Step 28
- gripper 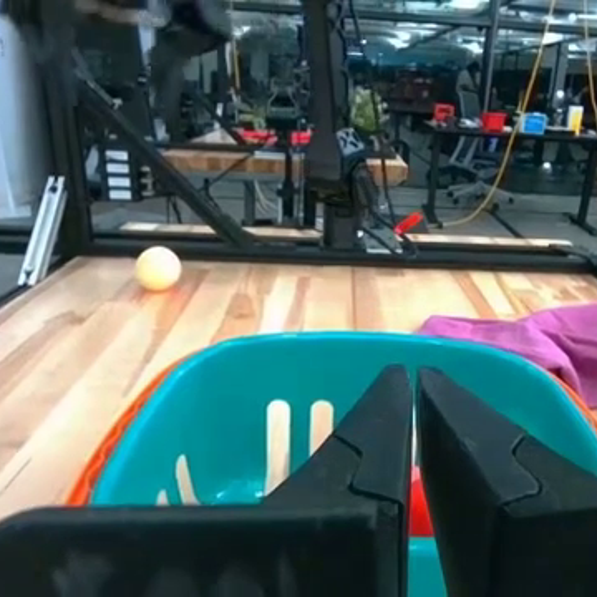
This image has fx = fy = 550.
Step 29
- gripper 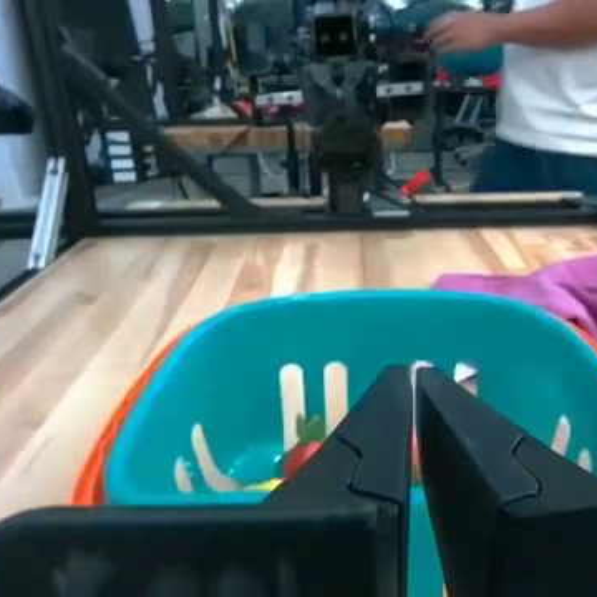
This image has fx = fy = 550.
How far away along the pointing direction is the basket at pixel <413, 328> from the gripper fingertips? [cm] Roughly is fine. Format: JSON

{"result_cm": 19}

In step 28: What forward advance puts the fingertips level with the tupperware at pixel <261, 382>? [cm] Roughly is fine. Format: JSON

{"result_cm": 18}

